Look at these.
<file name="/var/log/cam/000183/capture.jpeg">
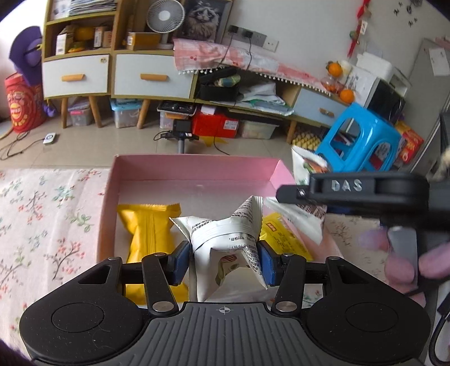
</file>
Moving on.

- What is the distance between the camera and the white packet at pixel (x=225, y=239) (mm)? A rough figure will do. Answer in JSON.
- {"estimate_mm": 125}
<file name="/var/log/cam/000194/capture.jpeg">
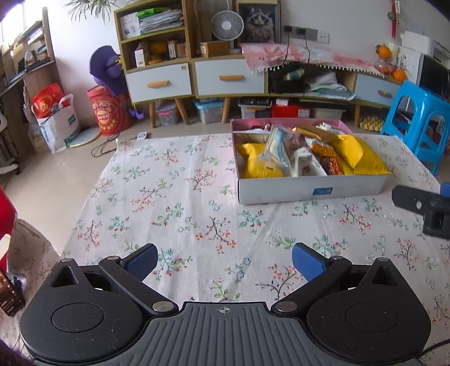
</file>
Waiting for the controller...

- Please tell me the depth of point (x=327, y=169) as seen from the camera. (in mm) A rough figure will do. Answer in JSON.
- {"estimate_mm": 309}
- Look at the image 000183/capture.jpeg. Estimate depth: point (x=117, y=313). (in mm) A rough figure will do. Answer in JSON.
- {"estimate_mm": 51}
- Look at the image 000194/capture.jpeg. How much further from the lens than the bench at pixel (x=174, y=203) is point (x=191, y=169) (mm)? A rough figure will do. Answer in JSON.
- {"estimate_mm": 56}
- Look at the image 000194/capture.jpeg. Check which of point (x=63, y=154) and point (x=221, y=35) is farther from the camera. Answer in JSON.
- {"estimate": "point (x=63, y=154)"}
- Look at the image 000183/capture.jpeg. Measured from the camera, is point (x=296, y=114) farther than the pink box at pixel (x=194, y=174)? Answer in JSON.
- {"estimate": true}
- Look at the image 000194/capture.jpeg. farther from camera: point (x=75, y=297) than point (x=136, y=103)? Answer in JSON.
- {"estimate": false}
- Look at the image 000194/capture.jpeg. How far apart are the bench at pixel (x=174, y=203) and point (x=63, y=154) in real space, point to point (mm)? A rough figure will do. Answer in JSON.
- {"estimate_mm": 1431}
